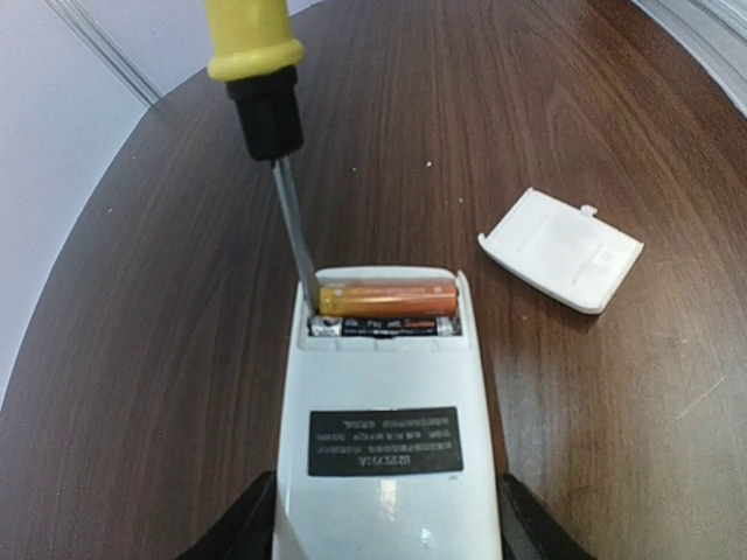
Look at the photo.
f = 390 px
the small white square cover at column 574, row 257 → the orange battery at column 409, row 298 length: 5.7 cm.
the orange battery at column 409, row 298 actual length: 4.1 cm.
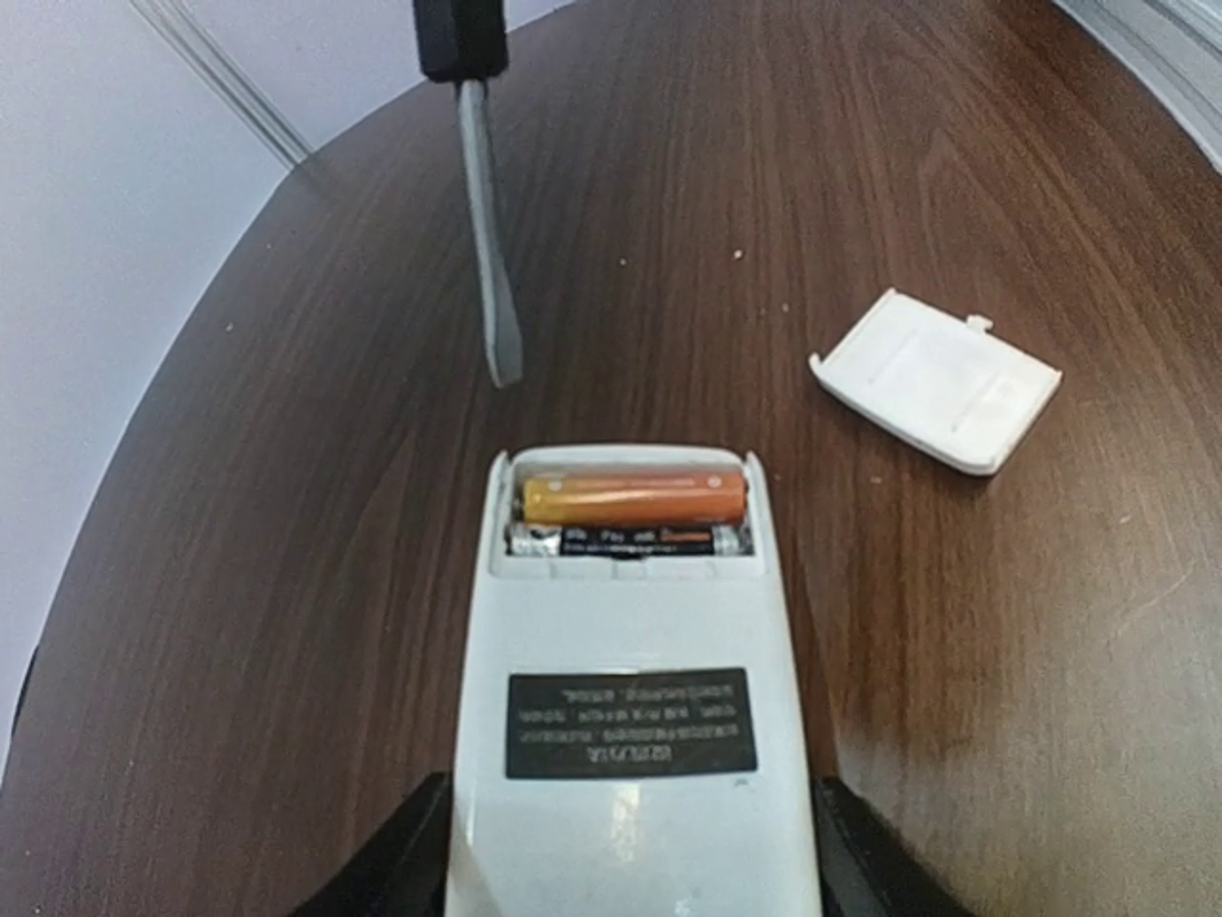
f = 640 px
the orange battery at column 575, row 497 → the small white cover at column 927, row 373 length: 8.1 cm.
